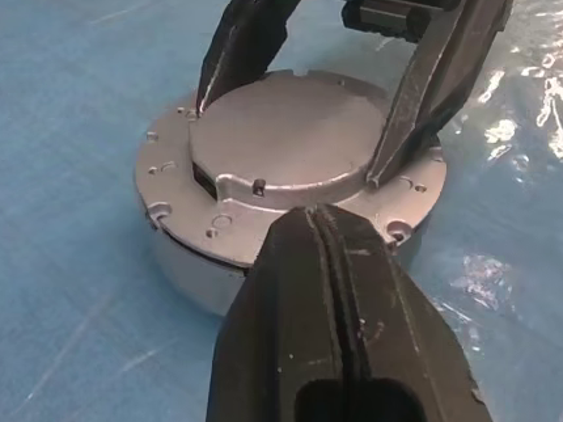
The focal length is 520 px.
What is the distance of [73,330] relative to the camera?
0.581ft

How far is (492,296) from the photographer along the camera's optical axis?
186mm

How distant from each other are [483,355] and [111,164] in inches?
6.62

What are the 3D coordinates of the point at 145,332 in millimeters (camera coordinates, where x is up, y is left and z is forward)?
(-41, 46, 175)

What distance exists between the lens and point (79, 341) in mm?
174

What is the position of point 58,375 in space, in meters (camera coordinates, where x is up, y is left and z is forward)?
(-0.053, 0.072, 0.166)

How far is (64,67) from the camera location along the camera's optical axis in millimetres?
285

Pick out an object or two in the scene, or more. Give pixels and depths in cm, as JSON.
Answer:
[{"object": "motor housing", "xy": [191, 262], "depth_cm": 14.1}]

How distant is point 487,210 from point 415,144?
0.086 m

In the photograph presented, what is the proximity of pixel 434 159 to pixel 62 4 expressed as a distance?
294 millimetres

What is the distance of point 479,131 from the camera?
24.1cm

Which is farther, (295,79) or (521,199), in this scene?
(521,199)

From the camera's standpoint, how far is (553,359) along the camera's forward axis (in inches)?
6.84

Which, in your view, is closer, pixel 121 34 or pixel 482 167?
pixel 482 167

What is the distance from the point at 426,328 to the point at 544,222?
168 millimetres

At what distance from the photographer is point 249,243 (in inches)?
5.31

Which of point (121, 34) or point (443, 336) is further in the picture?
point (121, 34)

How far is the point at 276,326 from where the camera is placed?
0.066 m
